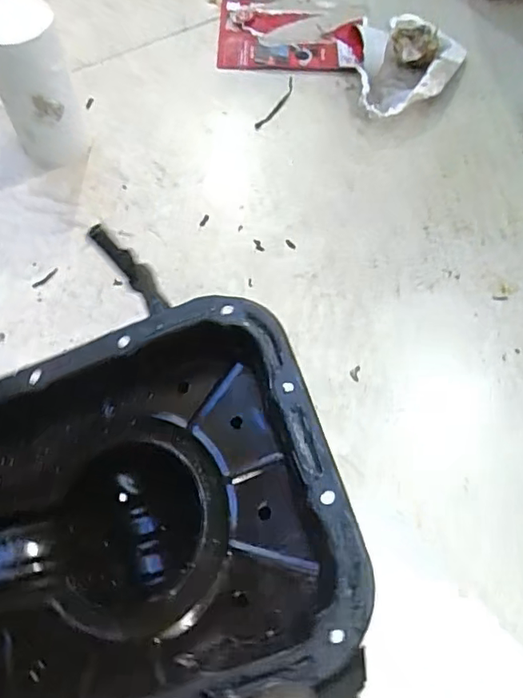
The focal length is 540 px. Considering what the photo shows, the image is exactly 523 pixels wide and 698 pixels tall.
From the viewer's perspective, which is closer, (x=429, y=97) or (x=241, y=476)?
(x=241, y=476)

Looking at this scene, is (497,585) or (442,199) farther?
(442,199)

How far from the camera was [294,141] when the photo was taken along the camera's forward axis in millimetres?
629

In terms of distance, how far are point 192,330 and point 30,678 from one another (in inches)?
8.28

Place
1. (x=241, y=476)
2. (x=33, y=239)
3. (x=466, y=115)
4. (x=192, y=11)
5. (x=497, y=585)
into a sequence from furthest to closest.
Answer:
(x=192, y=11) → (x=466, y=115) → (x=33, y=239) → (x=497, y=585) → (x=241, y=476)

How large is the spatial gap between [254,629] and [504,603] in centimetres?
22.5

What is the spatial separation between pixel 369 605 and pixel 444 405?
26.5 centimetres

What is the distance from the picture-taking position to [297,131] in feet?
2.08

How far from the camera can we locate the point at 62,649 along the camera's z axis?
30.5 cm

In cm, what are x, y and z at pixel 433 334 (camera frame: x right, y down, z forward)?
(16.2, -1.4, 51.8)

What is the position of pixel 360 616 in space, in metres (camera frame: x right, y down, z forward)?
(0.045, 0.121, 0.251)

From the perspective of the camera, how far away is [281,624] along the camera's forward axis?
0.29 metres

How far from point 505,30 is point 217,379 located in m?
0.82

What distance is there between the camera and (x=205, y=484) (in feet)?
1.06

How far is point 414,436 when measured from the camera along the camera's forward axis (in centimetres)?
46.7

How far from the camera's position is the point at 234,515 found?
0.31 meters

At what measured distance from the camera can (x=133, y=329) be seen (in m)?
0.33

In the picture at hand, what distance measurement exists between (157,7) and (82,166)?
11.52 inches

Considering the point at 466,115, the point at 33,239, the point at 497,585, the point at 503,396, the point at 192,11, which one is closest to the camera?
the point at 497,585

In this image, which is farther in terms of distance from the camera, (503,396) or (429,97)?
(429,97)

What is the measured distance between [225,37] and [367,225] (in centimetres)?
35.2

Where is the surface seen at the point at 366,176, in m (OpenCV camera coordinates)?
(0.116, -0.191, 0.599)

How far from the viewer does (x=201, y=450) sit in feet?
1.09
